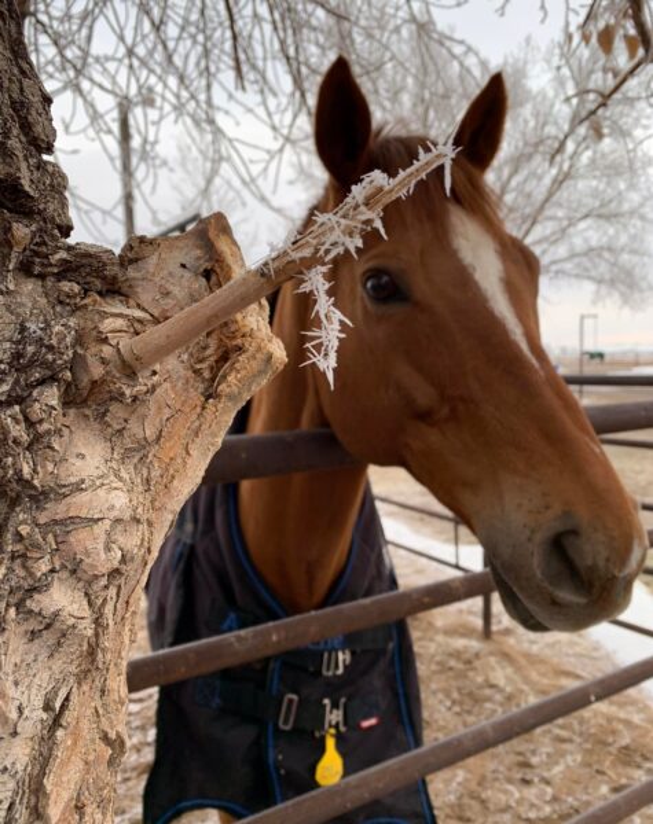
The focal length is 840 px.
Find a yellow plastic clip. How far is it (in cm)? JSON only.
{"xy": [330, 762], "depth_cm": 120.0}
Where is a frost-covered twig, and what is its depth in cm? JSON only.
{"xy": [290, 264], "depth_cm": 51.0}
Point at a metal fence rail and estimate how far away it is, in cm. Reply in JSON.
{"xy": [297, 632], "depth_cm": 94.1}
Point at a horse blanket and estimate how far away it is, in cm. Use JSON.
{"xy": [278, 694], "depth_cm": 119.4}
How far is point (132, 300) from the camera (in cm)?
56.2
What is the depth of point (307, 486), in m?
1.202
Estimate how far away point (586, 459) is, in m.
0.930
